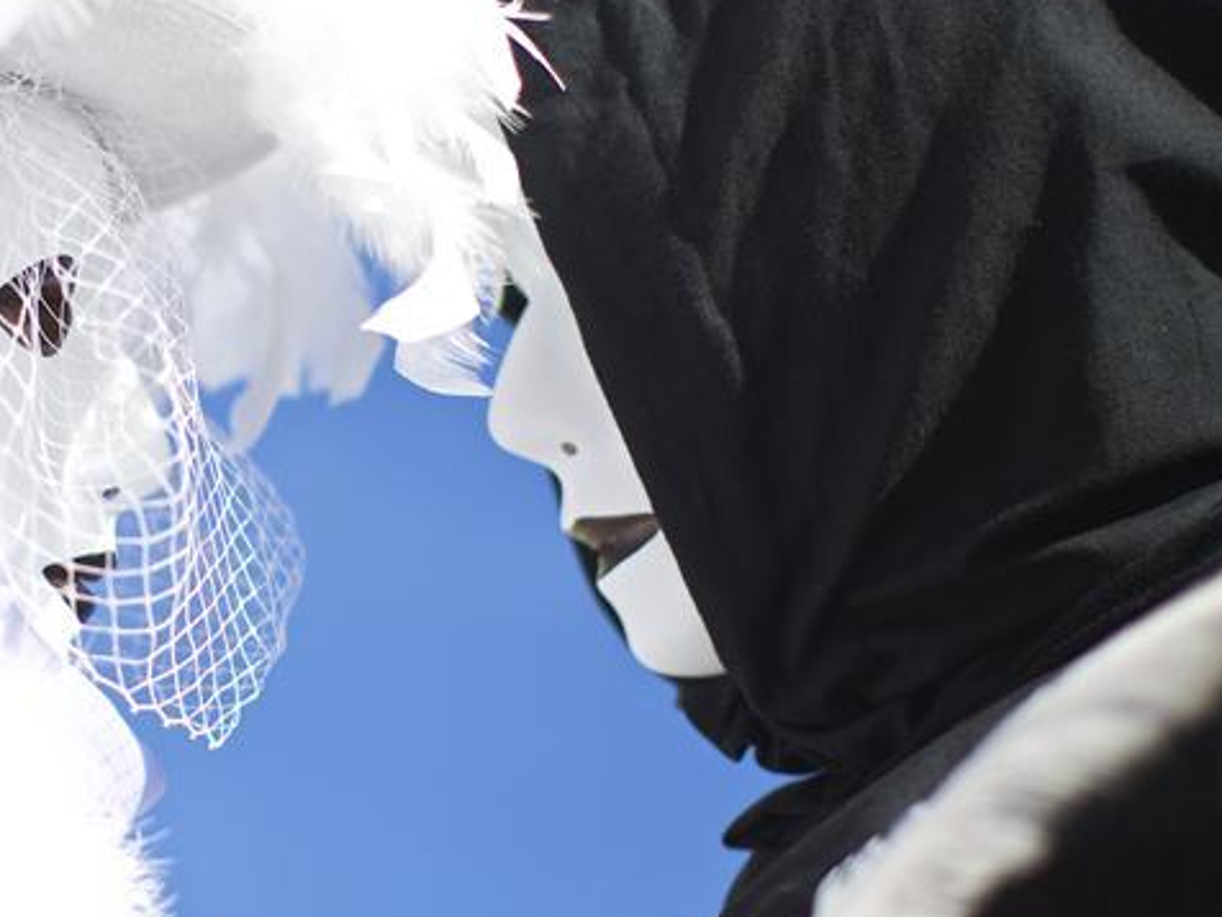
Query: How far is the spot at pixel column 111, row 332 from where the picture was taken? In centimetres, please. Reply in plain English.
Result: Maybe 87 cm.
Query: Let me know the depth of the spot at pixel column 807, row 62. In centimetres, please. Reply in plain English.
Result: I'd estimate 97 cm.
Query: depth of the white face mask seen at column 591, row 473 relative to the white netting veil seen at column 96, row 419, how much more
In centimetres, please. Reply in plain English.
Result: 17 cm.
